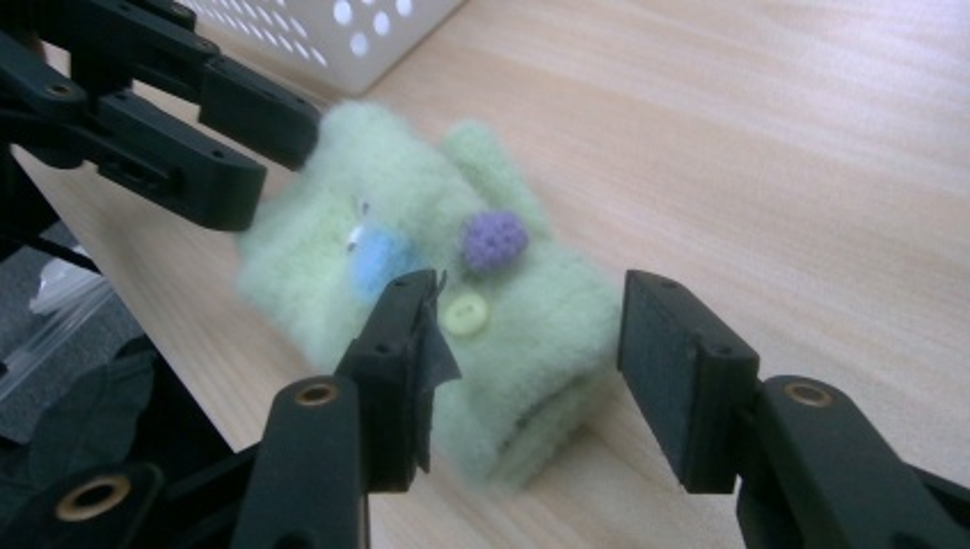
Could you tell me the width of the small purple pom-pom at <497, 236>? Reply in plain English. I'd put it at 0.017 m.
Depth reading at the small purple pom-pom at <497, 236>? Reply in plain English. 0.124 m or so.
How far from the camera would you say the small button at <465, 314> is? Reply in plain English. Somewhere near 0.120 m.
